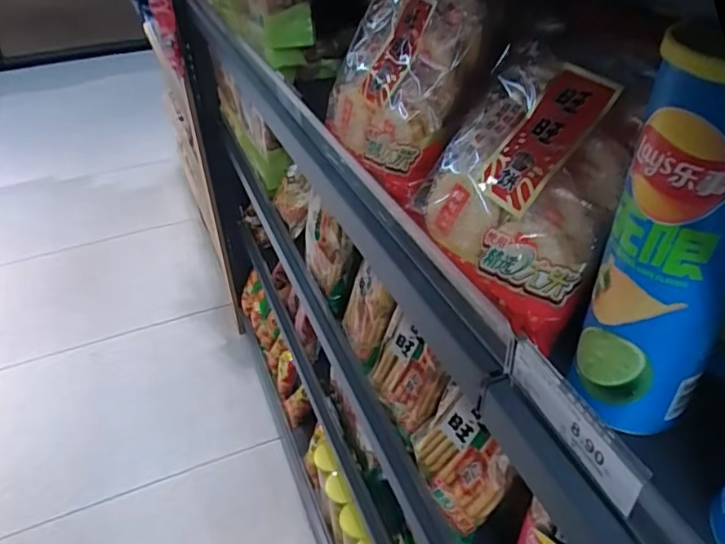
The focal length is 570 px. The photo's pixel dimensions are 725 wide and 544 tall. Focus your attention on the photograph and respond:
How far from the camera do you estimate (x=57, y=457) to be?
154.1cm

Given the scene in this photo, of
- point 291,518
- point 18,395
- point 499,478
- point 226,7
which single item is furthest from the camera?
point 18,395

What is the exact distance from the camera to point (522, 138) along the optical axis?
39.1cm

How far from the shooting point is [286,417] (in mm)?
1413

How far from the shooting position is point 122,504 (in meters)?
1.395

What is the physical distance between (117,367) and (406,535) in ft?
3.976

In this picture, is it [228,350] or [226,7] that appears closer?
[226,7]

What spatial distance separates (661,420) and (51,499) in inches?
59.89

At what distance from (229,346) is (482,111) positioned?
1.387 m

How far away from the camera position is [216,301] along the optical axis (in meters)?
1.808

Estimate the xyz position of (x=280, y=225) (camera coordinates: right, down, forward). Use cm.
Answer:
(-14.7, -8.2, 102.0)

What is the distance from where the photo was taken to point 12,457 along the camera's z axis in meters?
1.515

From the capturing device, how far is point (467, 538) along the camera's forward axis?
1.798ft

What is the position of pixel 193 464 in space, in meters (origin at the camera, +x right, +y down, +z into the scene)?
(-0.438, 0.497, 1.475)

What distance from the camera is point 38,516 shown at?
1.381 metres

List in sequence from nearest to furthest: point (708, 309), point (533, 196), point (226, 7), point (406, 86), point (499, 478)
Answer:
point (708, 309) → point (533, 196) → point (406, 86) → point (499, 478) → point (226, 7)

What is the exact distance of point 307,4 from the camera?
25.53 inches

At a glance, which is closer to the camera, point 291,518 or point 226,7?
point 226,7

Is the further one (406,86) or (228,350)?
(228,350)

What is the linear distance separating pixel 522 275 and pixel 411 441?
0.319 metres

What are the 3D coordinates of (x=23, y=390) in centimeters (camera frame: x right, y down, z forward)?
(-98.3, 34.4, 165.4)

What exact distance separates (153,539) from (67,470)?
0.316 metres

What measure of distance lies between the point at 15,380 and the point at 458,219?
1696mm
